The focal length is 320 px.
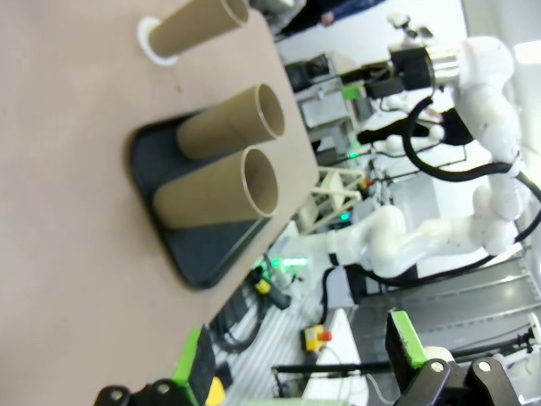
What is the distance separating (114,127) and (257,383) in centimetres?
73.5

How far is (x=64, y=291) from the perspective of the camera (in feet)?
0.954

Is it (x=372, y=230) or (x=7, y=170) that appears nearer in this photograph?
(x=7, y=170)

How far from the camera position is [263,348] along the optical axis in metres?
0.861

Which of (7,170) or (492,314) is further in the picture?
(492,314)

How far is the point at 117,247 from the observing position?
36.8 cm

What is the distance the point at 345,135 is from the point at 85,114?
2.152 m

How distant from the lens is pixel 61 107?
321 millimetres

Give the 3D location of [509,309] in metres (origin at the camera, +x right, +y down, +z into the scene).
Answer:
(2.756, 1.226, 2.912)

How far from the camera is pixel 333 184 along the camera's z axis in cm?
216.9

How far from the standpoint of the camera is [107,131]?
0.382 metres

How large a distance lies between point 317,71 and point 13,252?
3146mm

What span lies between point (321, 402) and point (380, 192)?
225.3cm

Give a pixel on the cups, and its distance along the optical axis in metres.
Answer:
(228,122), 0.443 metres

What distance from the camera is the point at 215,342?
692 mm

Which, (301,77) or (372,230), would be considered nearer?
(372,230)

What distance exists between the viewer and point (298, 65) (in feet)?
9.126

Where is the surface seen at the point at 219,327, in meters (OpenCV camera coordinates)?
(-0.116, 0.282, 0.698)
